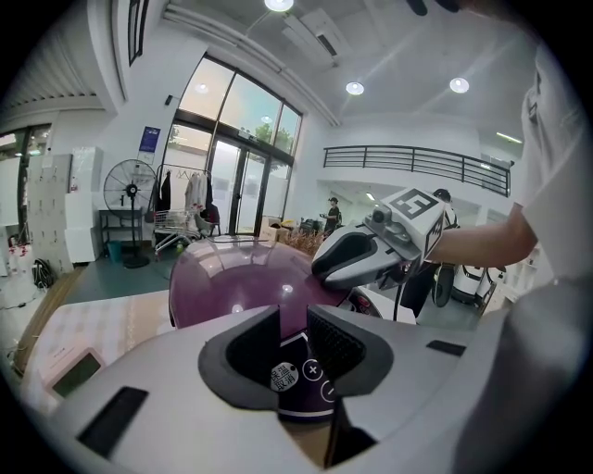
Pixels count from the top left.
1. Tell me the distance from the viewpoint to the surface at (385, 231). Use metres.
0.17 m
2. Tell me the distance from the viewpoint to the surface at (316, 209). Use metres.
5.52 m
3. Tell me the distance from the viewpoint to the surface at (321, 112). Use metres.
3.94 m
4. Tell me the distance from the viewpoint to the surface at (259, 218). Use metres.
4.06 m
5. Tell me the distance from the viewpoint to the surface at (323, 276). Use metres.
0.16 m
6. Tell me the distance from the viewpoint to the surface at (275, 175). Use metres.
4.08 m
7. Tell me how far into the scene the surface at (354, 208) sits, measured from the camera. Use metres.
5.65 m
